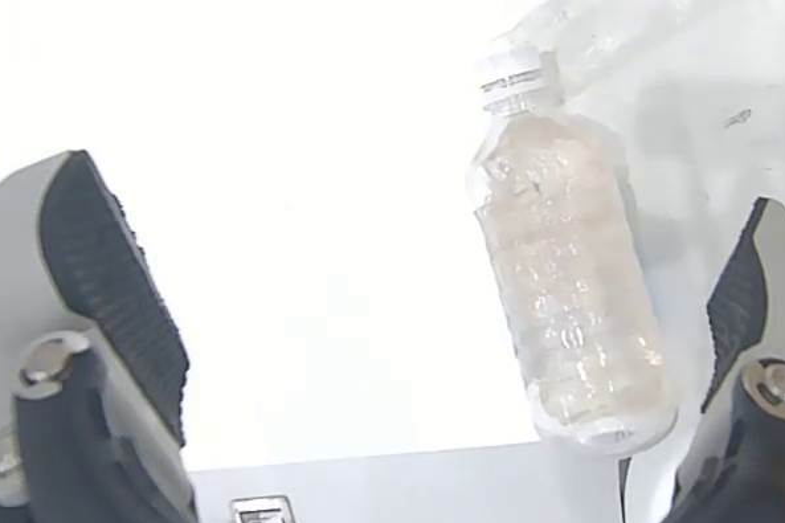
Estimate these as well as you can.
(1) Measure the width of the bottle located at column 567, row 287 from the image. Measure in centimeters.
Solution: about 6.4 centimeters
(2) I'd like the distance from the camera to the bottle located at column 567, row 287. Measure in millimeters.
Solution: about 282 millimeters
